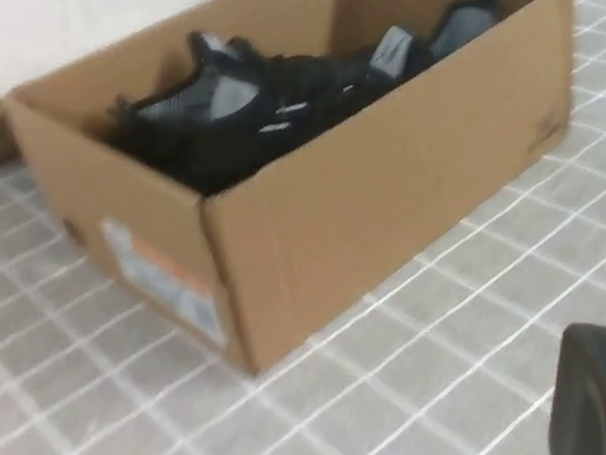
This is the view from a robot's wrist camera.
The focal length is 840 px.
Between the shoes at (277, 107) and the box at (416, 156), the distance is 13.1 cm.
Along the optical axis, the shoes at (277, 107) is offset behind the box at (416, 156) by 9.0 cm.
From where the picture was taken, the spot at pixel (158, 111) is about 59.1 cm away.
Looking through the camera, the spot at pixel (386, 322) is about 49.2 cm away.
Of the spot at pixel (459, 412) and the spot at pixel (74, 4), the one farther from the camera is the spot at pixel (74, 4).
